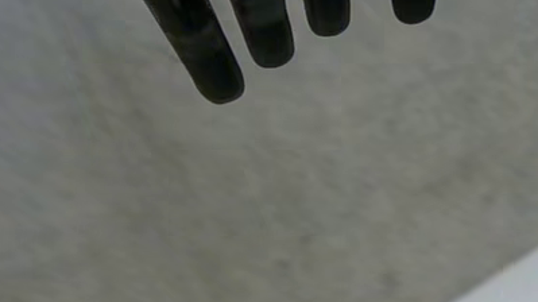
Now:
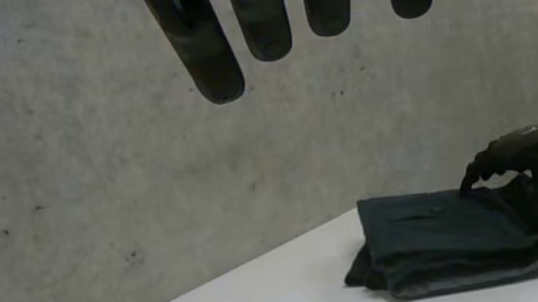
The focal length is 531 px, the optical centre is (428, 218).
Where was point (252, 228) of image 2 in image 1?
[492, 242]
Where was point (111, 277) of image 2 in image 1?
[370, 299]
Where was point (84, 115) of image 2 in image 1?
[333, 149]
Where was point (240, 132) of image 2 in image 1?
[469, 146]
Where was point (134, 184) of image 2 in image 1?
[380, 208]
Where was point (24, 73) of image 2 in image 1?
[285, 119]
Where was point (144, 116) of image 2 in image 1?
[382, 143]
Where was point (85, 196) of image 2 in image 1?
[341, 224]
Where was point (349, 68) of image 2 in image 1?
out of view
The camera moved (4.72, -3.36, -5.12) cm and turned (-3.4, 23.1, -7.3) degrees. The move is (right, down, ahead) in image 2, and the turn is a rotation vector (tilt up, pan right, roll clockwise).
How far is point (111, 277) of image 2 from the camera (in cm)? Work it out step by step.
Same point in image 1: (370, 299)
Lens distortion: small
Corrected for the turn = (370, 299) rotated by (3.4, -23.1, 7.3) degrees = (122, 252)
Disparity in y = 252 - 277 = -25 px
Pixels from centre = 252 - 218 = 34 px
Depth = (focal length × move down - pixels from centre × move ahead) / disparity = (531 × (-3.36) - 34 × (-5.12)) / (-25) = (-1784.16 - (-174.08)) / (-25) = -1610.08 / (-25) = 64.4 cm
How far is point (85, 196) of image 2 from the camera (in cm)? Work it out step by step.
Same point in image 1: (341, 224)
Lens distortion: small
Corrected for the turn = (341, 224) rotated by (3.4, -23.1, 7.3) degrees = (93, 162)
Disparity in y = 162 - 196 = -34 px
Pixels from centre = 162 - 218 = -56 px
Depth = (focal length × move down - pixels from centre × move ahead) / disparity = (531 × (-3.36) - (-56) × (-5.12)) / (-34) = (-1784.16 - 286.72) / (-34) = -2070.88 / (-34) = 60.9 cm
